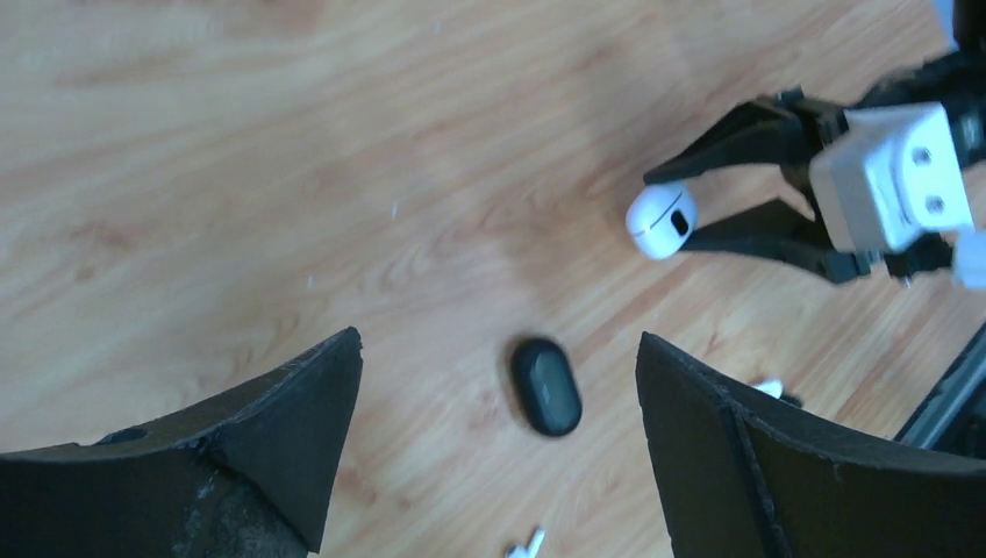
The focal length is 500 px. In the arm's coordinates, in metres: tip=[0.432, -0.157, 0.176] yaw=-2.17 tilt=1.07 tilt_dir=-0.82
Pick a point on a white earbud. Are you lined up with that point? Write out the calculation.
White earbud: pixel (662, 214)
Where the gripper would land, going straight down: (397, 346)
Gap right in the picture ≈ 0.161 m
Gap up in the picture ≈ 0.087 m
Picture right, in the arm's axes = (cos(yaw), sin(yaw)) = (cos(-2.17), sin(-2.17)) = (-0.564, -0.826)
Picture up, in the arm's axes = (-sin(yaw), cos(yaw)) = (0.826, -0.564)
Move = gap right × picture right + gap up × picture up = 0.161 × (-0.564, -0.826) + 0.087 × (0.826, -0.564) = (-0.019, -0.182) m
New position = tip + move = (0.432, -0.157) + (-0.019, -0.182) = (0.413, -0.339) m
Distance to move = √((-0.019)² + (-0.182)²) = 0.183 m
Lined up (within 0.02 m)? 0.183 ≥ 0.02, so no
